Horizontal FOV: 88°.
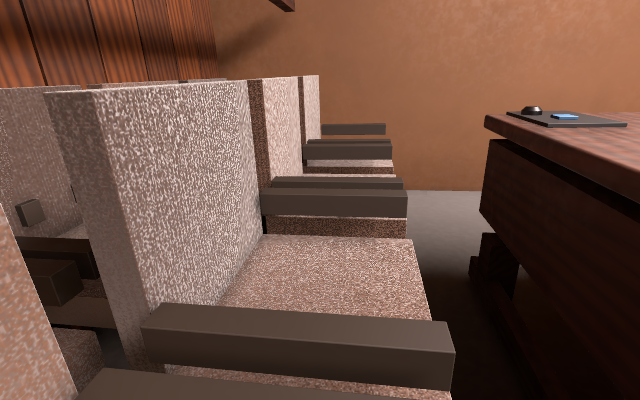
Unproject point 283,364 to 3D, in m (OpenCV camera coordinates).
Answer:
(-0.045, 0.201, 0.403)

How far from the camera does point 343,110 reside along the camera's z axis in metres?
2.639

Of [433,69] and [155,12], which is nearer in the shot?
[155,12]

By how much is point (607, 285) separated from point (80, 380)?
1.053m

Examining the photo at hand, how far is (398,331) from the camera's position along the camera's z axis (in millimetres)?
393

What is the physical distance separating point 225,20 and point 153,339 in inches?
104.73

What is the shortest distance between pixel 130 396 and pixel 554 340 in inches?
55.93

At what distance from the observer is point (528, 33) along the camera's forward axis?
89.82 inches

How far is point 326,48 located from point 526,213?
6.385 ft

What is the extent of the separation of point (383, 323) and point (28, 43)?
1405 mm

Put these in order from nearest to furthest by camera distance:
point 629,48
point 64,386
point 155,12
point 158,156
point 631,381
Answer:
1. point 64,386
2. point 158,156
3. point 631,381
4. point 155,12
5. point 629,48

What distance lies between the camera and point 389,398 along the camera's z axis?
0.313 m

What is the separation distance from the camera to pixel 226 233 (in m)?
0.692

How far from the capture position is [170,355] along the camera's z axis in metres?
0.425

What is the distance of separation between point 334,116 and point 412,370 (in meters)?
2.447

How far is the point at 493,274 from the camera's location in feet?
4.512

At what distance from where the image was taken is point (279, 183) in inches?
38.08

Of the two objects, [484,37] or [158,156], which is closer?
[158,156]

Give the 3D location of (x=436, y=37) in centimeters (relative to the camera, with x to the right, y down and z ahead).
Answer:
(83.5, -116.4, 236.7)

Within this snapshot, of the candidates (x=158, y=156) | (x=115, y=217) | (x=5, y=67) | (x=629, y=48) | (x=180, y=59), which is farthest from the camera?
(x=629, y=48)

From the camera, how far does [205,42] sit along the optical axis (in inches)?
88.50

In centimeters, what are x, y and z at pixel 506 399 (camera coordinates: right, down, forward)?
(57.0, 61.0, 101.0)

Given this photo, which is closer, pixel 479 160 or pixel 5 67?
pixel 5 67
